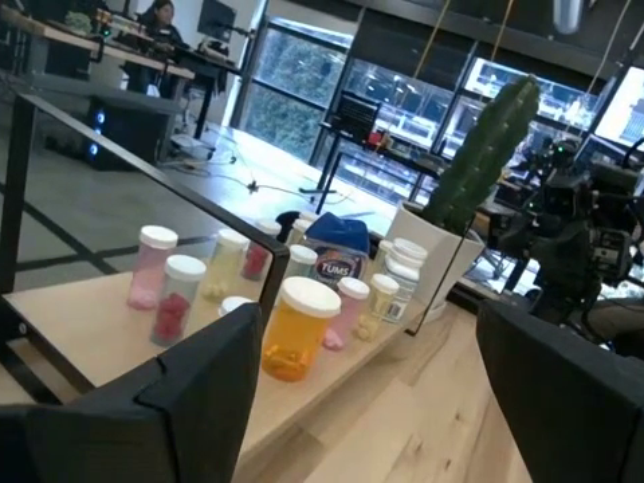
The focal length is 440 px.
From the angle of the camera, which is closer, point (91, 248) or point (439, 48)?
point (91, 248)

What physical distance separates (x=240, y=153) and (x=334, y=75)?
4.529ft

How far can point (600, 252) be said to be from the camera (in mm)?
524

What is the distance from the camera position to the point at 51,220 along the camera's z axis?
7.537ft

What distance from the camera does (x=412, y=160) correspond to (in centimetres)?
429.9

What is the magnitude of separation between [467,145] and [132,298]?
1.469 feet

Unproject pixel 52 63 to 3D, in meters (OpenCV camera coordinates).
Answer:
(-1.819, -1.203, 2.959)

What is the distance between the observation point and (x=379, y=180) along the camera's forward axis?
449.5 cm

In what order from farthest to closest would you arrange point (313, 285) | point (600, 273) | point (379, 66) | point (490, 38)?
point (379, 66) > point (490, 38) > point (600, 273) > point (313, 285)

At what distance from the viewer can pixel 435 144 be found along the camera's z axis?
4.62 meters

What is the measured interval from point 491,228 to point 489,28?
4447mm

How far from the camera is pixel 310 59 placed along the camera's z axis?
4.88 metres

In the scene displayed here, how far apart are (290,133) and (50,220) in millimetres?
3211

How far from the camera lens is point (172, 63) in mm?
3628

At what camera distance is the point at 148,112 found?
3408mm

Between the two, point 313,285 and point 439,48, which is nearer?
point 313,285

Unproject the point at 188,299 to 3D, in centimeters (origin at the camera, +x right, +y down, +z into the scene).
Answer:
(-9.3, 4.1, 30.4)

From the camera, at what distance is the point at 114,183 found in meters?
3.14

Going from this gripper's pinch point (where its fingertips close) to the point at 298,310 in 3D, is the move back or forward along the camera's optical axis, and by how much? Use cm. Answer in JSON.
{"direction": "forward", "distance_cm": 19.0}

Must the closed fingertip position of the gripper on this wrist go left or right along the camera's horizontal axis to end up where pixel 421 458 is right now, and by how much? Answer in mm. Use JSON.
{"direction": "right", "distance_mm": 72}

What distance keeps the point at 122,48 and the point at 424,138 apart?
9.600ft

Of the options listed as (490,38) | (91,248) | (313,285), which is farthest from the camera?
(490,38)

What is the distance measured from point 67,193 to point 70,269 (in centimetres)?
92.2

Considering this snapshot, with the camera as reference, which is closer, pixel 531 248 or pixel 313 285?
pixel 313 285

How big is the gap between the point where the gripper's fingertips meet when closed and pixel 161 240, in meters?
0.25

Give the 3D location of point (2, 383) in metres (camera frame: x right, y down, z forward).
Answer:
(-0.211, 0.093, 0.287)

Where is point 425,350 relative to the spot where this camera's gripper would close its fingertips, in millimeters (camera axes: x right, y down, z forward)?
(119, 118, 436)
